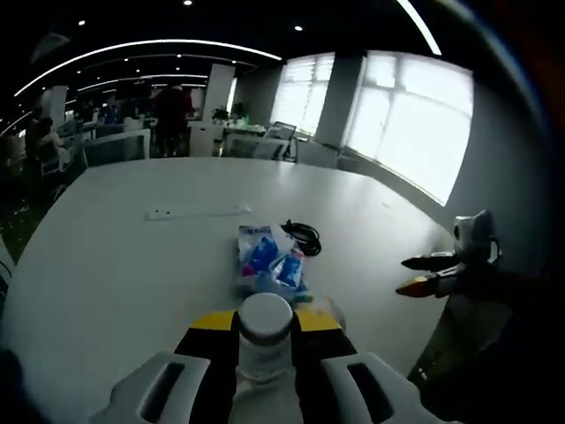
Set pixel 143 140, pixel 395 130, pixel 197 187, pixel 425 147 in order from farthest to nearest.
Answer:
1. pixel 395 130
2. pixel 425 147
3. pixel 143 140
4. pixel 197 187

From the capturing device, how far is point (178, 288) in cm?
28.5

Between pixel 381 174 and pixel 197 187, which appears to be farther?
pixel 381 174

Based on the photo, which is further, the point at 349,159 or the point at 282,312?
the point at 349,159

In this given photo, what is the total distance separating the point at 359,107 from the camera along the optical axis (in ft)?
7.253

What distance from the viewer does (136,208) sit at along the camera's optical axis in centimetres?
43.9

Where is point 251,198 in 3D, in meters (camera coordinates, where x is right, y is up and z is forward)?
(-0.075, 0.081, 0.587)

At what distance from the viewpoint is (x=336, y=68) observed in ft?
7.065

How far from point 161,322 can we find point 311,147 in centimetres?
157.9

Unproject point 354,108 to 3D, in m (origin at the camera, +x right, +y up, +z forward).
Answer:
(1.204, 1.752, 2.259)

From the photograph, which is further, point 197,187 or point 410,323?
point 197,187

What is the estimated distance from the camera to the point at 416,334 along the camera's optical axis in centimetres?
26.0

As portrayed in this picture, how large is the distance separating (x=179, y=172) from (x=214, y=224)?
0.390 metres

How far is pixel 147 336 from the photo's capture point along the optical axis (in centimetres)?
19.7

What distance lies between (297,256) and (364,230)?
0.330 meters

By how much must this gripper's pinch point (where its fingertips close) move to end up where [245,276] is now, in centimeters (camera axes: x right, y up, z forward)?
(-4.7, -3.7, 18.3)

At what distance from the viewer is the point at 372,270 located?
40.8 centimetres

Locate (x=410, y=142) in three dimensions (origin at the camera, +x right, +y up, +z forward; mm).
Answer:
(1697, 1015, 1719)

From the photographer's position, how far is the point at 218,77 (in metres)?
3.601

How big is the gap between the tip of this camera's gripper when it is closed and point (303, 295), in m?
0.209

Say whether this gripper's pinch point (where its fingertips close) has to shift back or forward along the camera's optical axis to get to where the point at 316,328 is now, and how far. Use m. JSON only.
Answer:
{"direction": "back", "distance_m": 0.041}

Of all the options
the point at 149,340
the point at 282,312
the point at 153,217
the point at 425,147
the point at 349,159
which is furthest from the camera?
the point at 349,159

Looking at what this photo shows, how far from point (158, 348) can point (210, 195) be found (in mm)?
459

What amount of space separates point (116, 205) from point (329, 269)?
634mm

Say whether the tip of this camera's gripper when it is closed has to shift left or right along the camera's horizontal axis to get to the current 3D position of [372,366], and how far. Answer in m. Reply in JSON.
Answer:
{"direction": "right", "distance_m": 0.038}

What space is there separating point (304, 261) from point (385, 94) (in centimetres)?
271.9

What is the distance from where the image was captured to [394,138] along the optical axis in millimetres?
1912
